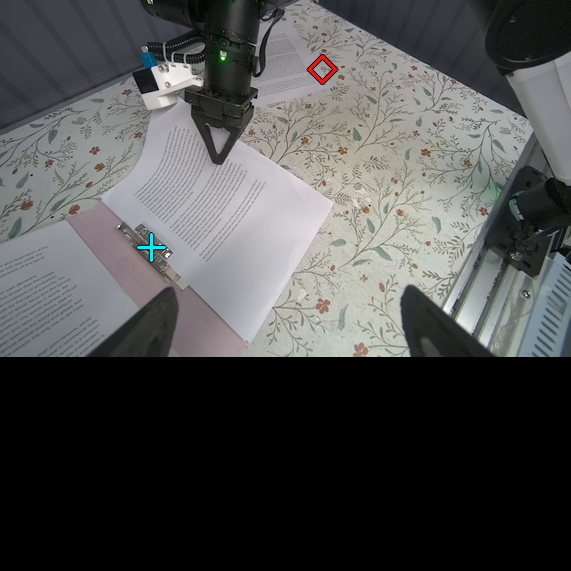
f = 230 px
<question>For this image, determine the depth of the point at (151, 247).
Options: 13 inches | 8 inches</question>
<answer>13 inches</answer>
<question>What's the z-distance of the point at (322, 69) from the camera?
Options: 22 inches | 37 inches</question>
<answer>22 inches</answer>
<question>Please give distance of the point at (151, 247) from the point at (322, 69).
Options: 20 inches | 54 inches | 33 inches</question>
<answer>20 inches</answer>
